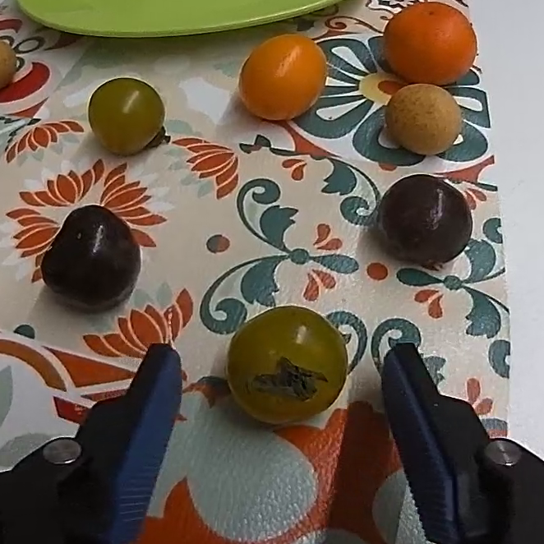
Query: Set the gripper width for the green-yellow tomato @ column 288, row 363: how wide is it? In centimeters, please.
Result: About 2.9cm
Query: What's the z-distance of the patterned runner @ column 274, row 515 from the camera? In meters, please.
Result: About 0.108m
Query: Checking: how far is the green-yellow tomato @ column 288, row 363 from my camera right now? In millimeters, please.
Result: About 109mm
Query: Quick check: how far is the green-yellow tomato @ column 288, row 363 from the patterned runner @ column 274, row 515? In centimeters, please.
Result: About 4.0cm
